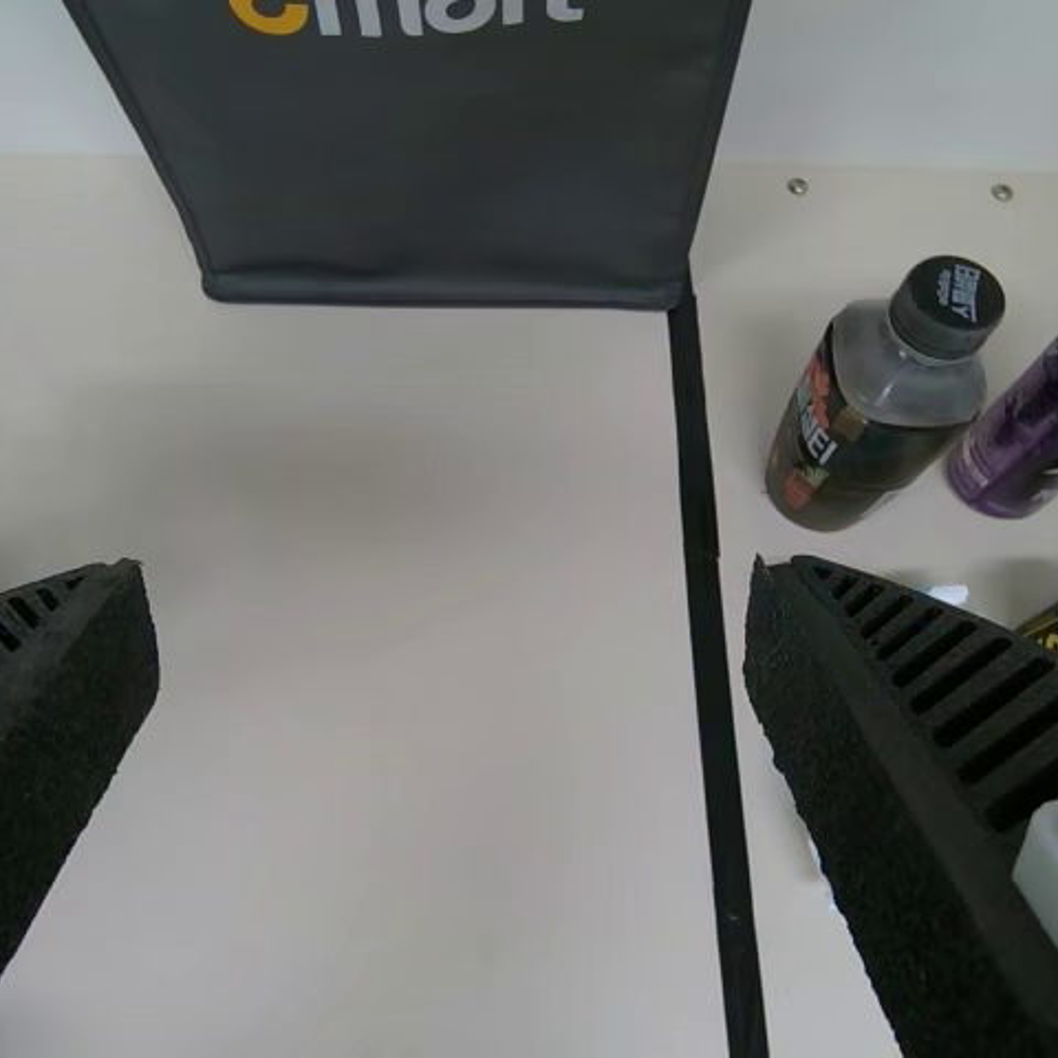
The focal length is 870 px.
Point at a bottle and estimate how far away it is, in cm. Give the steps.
Location: (891, 386)
Edge pixels: (814, 353), (958, 433)
Size in pixels = √((958 - 814)² + (433 - 353)²) = 165 px
Physical size ≈ 7.3 cm
Depth = focal length · physical size / size in pixels = 870 · 7.3 / 165 = 38.5 cm
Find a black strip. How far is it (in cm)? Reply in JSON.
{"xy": [691, 397], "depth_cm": 52.0}
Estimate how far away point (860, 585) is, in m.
0.100
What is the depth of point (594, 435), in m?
0.508
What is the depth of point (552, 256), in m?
0.513
